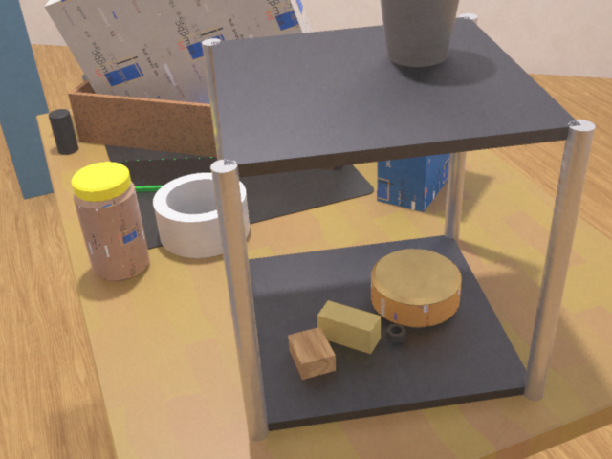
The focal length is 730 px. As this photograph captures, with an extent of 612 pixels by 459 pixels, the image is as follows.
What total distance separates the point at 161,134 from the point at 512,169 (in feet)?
1.539

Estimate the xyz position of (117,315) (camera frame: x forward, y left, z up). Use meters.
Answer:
(0.731, 0.190, -0.086)

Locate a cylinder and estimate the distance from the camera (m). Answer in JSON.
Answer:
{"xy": [63, 131], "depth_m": 1.002}

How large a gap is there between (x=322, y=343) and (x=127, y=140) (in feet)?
1.694

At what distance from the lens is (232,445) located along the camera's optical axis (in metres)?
0.590

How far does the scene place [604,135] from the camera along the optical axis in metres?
2.720

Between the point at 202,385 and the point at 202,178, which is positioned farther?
the point at 202,178

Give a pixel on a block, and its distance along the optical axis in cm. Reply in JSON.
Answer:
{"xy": [350, 326], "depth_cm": 64.7}

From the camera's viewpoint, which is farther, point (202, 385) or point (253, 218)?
point (253, 218)

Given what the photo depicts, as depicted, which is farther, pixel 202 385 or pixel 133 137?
pixel 133 137

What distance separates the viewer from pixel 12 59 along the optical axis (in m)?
2.287

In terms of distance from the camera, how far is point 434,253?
715 millimetres

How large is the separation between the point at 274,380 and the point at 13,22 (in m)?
1.976

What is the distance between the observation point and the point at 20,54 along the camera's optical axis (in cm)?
228.9

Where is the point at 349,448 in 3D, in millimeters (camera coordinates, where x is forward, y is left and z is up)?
(581, -35, -175)

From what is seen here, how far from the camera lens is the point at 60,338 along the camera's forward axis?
1.934 meters

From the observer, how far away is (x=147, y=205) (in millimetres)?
898

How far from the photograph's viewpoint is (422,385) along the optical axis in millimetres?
620

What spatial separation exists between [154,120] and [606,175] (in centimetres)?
193.5
